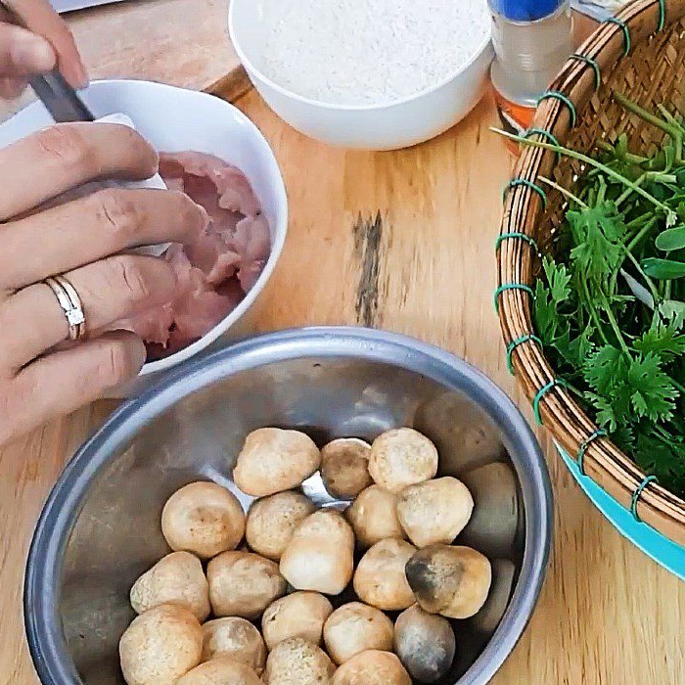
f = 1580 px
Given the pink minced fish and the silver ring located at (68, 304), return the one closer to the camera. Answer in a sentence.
Between the pink minced fish and the silver ring located at (68, 304), the one that comes first in depth is the silver ring.
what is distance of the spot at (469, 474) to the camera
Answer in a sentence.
Along the camera's viewing axis, the spot at (469, 474) is 542 millimeters out.
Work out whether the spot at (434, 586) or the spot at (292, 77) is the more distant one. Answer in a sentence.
Of the pair the spot at (434, 586) and the spot at (292, 77), the one farther out is the spot at (292, 77).
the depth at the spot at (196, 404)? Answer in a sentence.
The depth at the spot at (196, 404) is 565 millimeters.
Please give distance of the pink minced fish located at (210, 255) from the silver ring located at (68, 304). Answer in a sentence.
As the crow flies, the pink minced fish located at (210, 255) to the silver ring located at (68, 304) is 100 millimeters.
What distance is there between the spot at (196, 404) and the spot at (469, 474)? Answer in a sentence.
The spot at (196, 404) and the spot at (469, 474) sit about 101 millimeters from each other.
